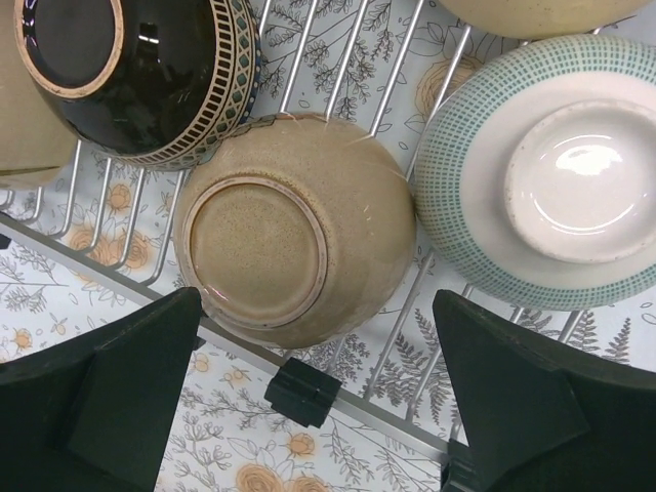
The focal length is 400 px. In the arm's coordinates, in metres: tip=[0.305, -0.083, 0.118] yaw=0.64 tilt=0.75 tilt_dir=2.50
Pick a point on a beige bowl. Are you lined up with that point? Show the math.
Beige bowl: at (294, 230)
Where the gripper would land if it went straight down: (316, 298)
Gap right in the picture ~ -0.007 m
Gap up in the picture ~ 0.025 m
Picture right, in the arm's axes = (cos(yaw), sin(yaw)) = (cos(0.64), sin(0.64)) = (0.802, 0.597)
Picture up, in the arm's axes = (-sin(yaw), cos(yaw)) = (-0.597, 0.802)
Move = gap right * picture right + gap up * picture up = -0.007 * (0.802, 0.597) + 0.025 * (-0.597, 0.802) = (-0.021, 0.016) m
Target = tip + move = (0.305, -0.083) + (-0.021, 0.016) = (0.284, -0.067) m
Length of the move = sqrt((-0.021)**2 + 0.016**2) = 0.026 m
Lined up (within 0.02 m)? 0.026 >= 0.02, so no
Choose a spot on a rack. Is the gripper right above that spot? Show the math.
Rack: at (402, 429)
Where the gripper would land if it went straight down: (316, 298)
Gap right in the picture ~ 0.032 m
Gap up in the picture ~ -0.071 m
Picture right, in the arm's axes = (cos(yaw), sin(yaw)) = (cos(0.64), sin(0.64)) = (0.802, 0.597)
Picture up, in the arm's axes = (-sin(yaw), cos(yaw)) = (-0.597, 0.802)
Move = gap right * picture right + gap up * picture up = 0.032 * (0.802, 0.597) + (-0.071) * (-0.597, 0.802) = (0.068, -0.038) m
Target = tip + move = (0.305, -0.083) + (0.068, -0.038) = (0.373, -0.121) m
Length of the move = sqrt(0.068**2 + (-0.038)**2) = 0.078 m
Lined up (within 0.02 m)? 0.078 >= 0.02, so no
